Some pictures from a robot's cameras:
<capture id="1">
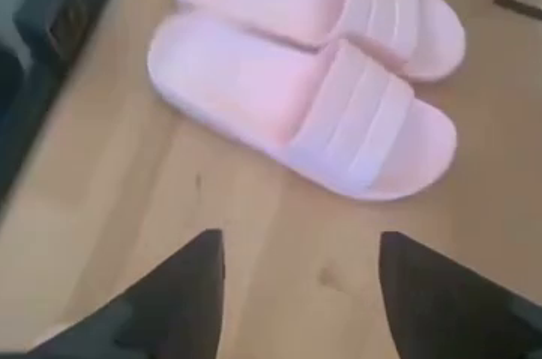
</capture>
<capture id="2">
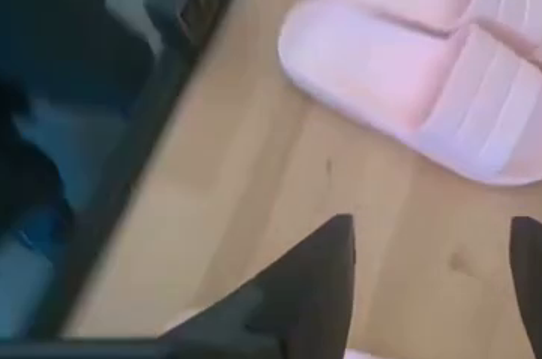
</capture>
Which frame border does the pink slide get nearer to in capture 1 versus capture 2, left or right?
left
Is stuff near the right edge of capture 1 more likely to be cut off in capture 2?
yes
